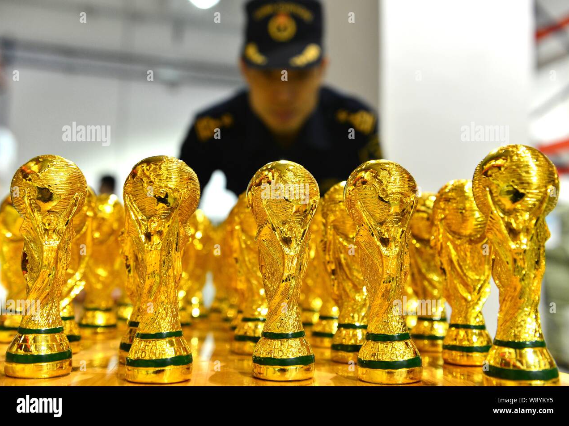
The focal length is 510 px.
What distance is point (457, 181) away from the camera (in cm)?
72

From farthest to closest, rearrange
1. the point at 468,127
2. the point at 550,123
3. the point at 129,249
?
the point at 550,123
the point at 468,127
the point at 129,249

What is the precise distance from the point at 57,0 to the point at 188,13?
1.71ft

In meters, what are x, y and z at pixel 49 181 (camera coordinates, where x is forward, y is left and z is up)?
(0.58, 0.27, 0.04)

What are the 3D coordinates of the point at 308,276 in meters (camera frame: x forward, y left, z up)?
(0.92, -0.04, -0.12)

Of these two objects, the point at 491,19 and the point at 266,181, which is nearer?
the point at 266,181

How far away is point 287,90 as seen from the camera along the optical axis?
1.49m

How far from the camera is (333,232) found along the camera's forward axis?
2.46 ft

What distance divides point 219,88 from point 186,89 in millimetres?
118

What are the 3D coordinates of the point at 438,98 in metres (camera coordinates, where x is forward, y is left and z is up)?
(1.46, -0.45, 0.33)

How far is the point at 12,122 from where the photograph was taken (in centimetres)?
189

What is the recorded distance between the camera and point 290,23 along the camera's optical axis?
4.84 feet

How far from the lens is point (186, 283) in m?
0.96

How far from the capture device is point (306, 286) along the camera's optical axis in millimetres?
952

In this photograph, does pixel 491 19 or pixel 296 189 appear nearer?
pixel 296 189

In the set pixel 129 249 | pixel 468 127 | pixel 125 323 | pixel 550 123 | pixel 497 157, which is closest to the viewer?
pixel 497 157

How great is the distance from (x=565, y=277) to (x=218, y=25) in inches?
55.3

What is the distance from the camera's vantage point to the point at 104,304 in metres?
0.94

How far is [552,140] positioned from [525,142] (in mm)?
573

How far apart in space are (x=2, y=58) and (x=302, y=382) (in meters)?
1.88

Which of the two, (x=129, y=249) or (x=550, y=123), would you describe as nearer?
(x=129, y=249)

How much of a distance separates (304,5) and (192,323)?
1004 mm

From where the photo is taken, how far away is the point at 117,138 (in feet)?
5.54
